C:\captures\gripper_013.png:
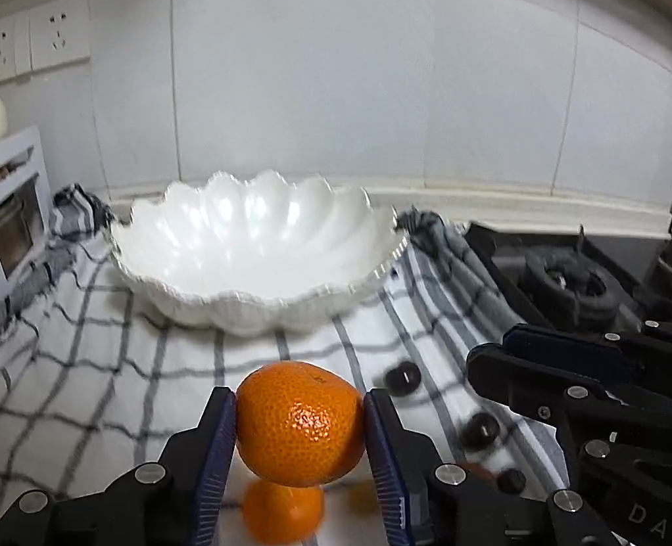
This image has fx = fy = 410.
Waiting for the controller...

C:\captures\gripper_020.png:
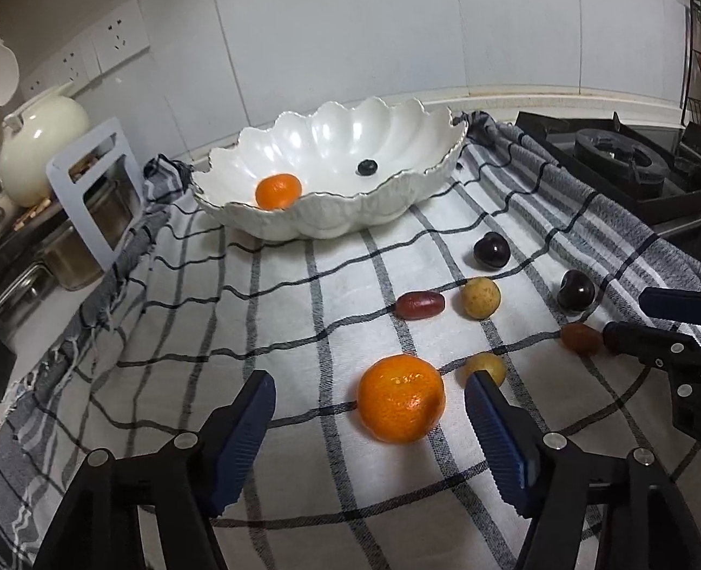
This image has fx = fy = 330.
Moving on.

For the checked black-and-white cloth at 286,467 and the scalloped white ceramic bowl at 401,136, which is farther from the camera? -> the scalloped white ceramic bowl
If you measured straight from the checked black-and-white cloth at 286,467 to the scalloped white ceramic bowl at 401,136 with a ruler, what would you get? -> about 374 mm
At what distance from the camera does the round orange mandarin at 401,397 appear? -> about 143 mm
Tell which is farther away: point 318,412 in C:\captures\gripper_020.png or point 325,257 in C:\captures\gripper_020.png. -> point 325,257 in C:\captures\gripper_020.png
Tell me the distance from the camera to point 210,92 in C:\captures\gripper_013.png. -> about 444 mm
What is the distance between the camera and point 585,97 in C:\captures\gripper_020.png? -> about 431 mm
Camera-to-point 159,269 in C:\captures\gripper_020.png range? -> about 307 mm
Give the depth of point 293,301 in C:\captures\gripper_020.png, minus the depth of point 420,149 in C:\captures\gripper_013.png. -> -294 mm
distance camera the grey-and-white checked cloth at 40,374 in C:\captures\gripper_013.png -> about 258 mm
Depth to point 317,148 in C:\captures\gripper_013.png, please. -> about 512 mm
